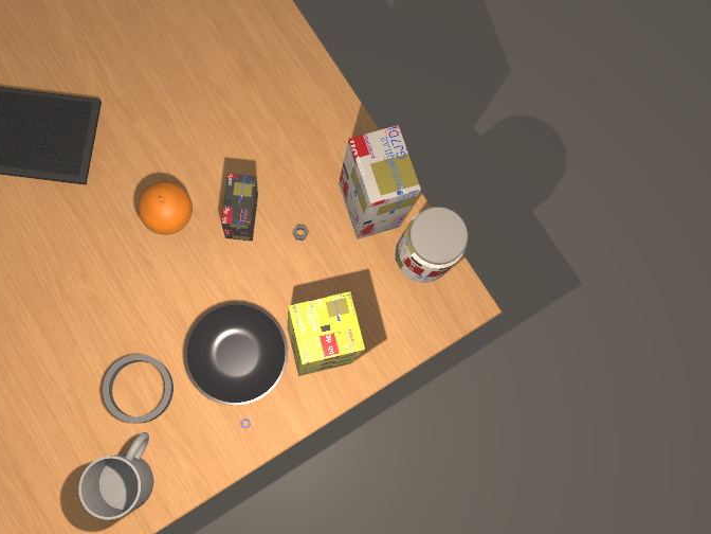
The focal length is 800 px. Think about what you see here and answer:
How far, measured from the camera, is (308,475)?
182.5cm

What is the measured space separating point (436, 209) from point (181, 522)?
1.097 meters

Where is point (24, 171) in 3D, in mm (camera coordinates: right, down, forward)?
(-475, -138, 1122)

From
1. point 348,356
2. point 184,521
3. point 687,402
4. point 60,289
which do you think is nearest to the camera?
point 348,356

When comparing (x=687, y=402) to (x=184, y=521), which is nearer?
(x=184, y=521)

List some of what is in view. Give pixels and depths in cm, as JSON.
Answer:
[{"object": "box", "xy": [324, 333], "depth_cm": 93.1}, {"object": "jar", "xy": [431, 244], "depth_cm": 103.6}]

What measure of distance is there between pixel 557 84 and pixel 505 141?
0.212 metres

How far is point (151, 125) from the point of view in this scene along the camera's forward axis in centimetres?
116.8

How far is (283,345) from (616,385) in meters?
1.122

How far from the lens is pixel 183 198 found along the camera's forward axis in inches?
42.90

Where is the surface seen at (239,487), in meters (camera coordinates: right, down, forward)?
(-0.264, 0.502, 1.805)

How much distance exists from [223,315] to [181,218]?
145 mm

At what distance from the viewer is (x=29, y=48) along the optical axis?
3.856 feet

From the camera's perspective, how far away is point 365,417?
186.4cm

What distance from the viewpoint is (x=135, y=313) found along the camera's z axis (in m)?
1.109

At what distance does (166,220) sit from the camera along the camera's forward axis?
3.538 ft

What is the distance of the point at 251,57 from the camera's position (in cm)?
120.4
